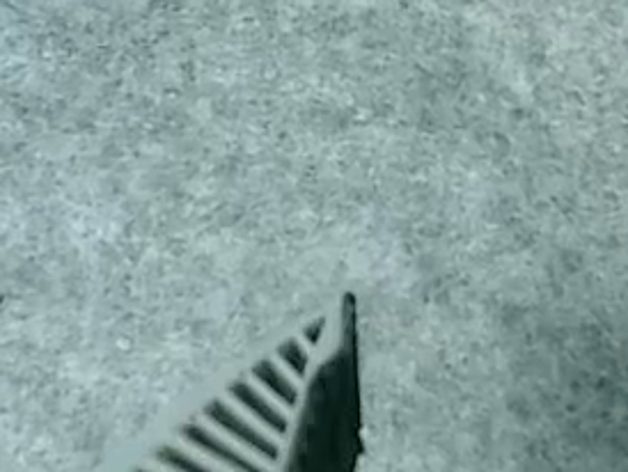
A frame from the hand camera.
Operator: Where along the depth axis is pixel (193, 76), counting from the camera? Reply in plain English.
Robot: Measured from the camera, pixel (193, 76) is 171 mm away.
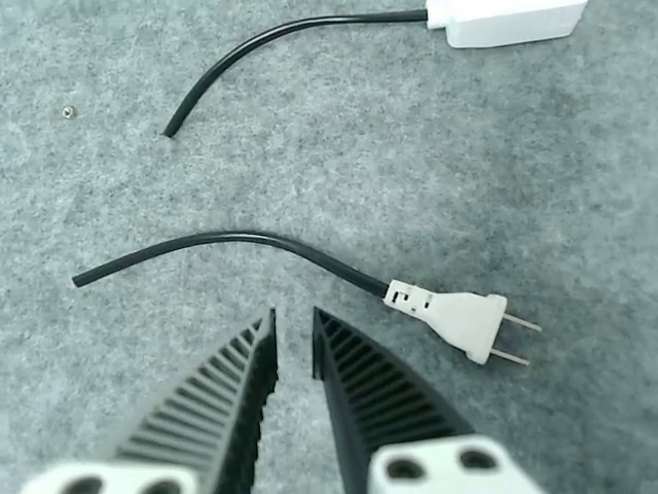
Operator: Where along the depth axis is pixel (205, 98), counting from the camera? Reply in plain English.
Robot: Measured from the camera, pixel (205, 98) is 175 mm away.
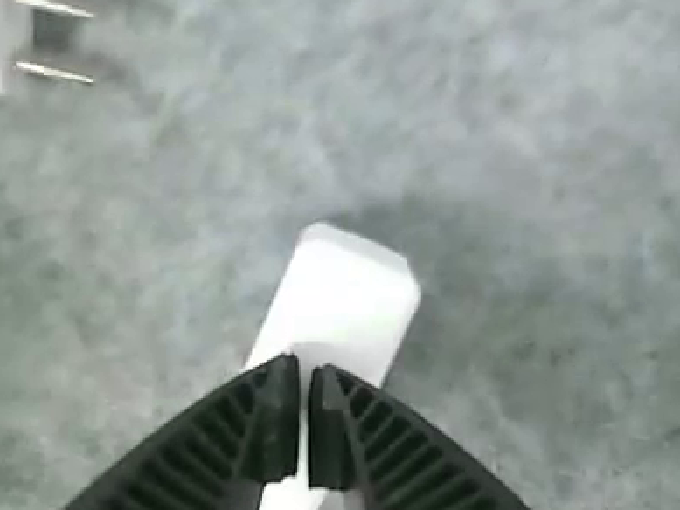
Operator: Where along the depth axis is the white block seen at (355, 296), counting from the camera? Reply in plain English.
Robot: Measured from the camera, the white block seen at (355, 296) is 140 mm away.
